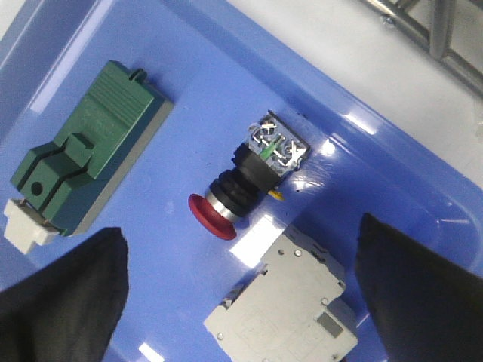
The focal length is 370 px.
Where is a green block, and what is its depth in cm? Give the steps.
Location: (68, 176)
Opposite edges: (38, 212), (149, 86)
Apparent size = √((149 − 38)² + (212 − 86)²) = 168 px
True size ≈ 10.6 cm
Distance = focal length × true size / apparent size = 370 × 10.6 / 168 = 23.3 cm
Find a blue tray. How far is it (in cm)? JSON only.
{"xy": [223, 71], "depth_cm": 25.3}
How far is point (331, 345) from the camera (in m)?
0.197
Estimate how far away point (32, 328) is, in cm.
6.5
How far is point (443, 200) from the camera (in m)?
0.195
